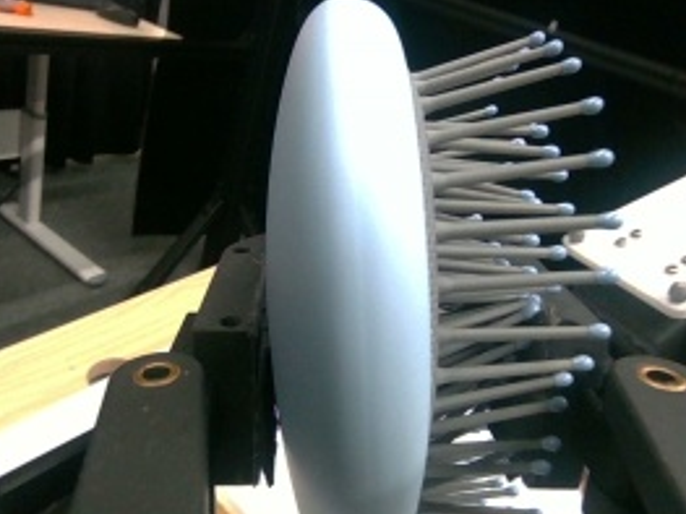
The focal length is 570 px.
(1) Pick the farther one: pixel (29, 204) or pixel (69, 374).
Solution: Pixel (29, 204) is deeper.
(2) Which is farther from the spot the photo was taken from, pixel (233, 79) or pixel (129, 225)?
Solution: Pixel (129, 225) is further away.
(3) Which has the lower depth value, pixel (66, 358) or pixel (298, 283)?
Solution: Pixel (298, 283) is nearer the lens.
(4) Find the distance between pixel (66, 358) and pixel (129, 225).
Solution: Just about 1.58 metres.
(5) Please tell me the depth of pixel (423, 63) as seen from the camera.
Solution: Pixel (423, 63) sits about 1.33 metres away.
